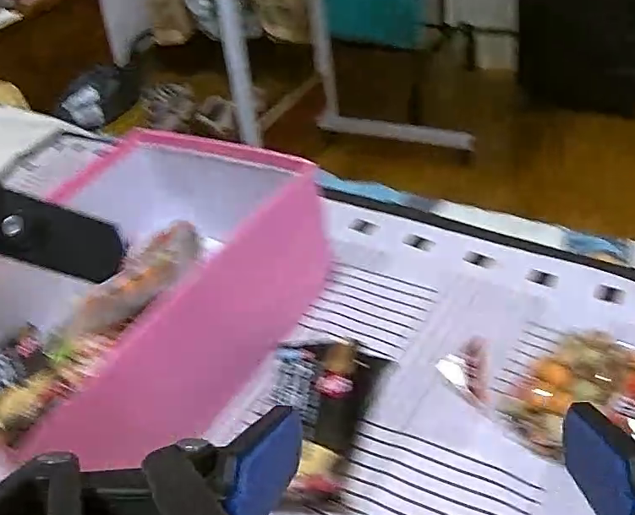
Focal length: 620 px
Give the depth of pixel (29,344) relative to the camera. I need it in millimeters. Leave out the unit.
433
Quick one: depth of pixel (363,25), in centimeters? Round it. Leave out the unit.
151
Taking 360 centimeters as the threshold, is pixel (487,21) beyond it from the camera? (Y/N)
N
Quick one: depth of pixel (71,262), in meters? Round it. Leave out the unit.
0.24
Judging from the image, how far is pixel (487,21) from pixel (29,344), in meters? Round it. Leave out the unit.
1.55
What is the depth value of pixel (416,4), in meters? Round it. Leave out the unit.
1.51
